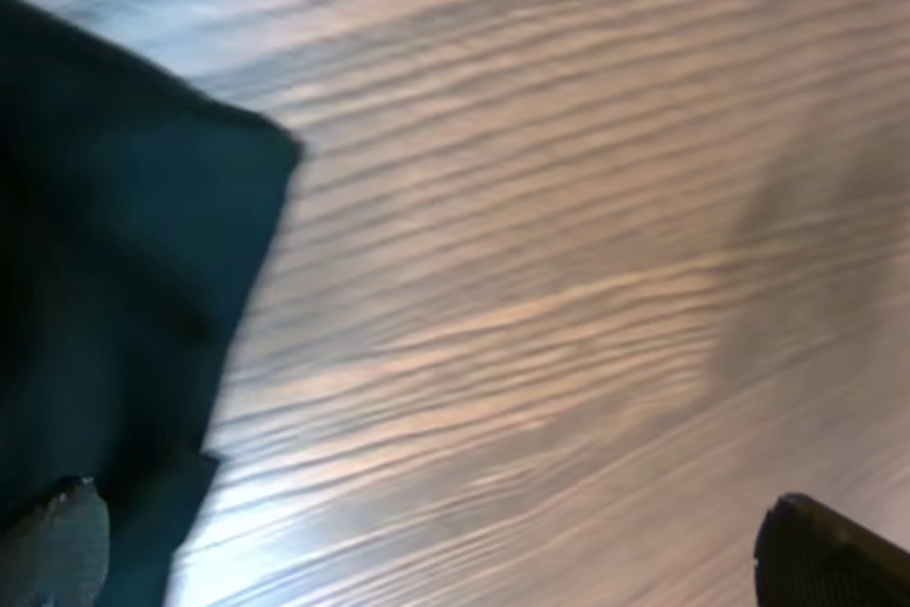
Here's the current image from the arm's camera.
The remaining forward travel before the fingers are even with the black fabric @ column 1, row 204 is 0.107 m.
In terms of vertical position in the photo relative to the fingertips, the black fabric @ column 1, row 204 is further up.
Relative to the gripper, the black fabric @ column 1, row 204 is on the left.
